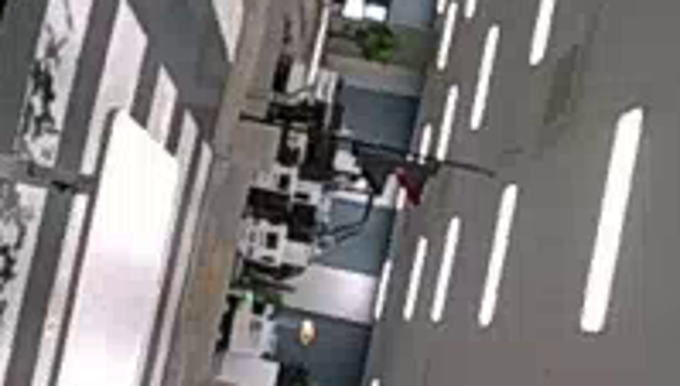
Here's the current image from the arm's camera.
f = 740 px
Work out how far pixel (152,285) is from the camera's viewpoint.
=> Roughly 1.68m
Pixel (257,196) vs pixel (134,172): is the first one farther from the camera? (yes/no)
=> Yes
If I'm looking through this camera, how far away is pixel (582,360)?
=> Roughly 4.41m
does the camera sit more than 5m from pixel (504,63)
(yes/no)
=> Yes
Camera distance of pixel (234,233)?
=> Roughly 7.84m
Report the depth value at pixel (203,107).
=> Roughly 5.87m
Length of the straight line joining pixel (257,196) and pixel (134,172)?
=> Roughly 8.15m
